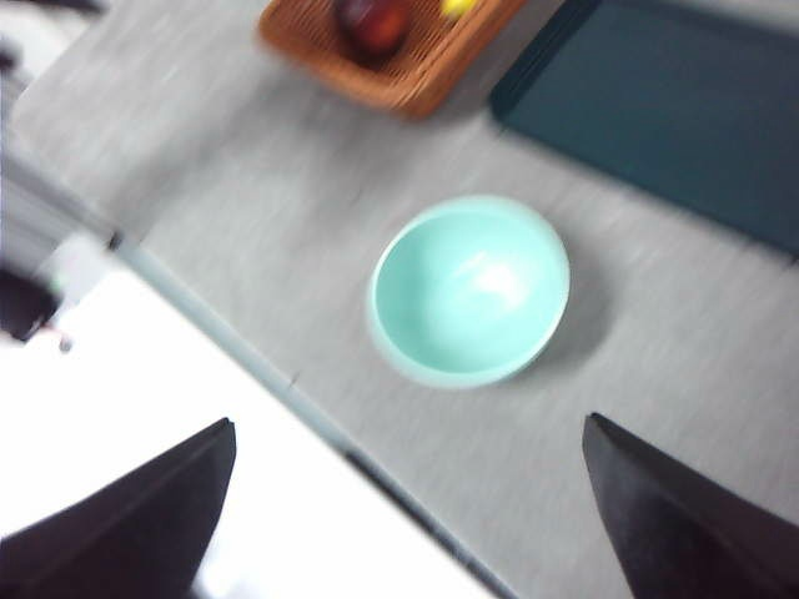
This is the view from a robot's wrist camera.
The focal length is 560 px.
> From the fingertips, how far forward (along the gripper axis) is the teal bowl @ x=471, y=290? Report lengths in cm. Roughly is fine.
26cm
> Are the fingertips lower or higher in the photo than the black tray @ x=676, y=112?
Lower
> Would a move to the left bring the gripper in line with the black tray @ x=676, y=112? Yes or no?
No
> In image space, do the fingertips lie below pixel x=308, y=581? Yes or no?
No
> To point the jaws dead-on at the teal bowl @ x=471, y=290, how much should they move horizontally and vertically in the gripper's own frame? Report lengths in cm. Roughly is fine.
4cm to the right, 6cm down
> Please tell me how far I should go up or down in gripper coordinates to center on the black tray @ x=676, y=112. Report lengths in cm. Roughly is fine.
5cm up
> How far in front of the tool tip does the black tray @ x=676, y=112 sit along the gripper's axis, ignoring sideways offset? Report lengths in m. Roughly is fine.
0.31m
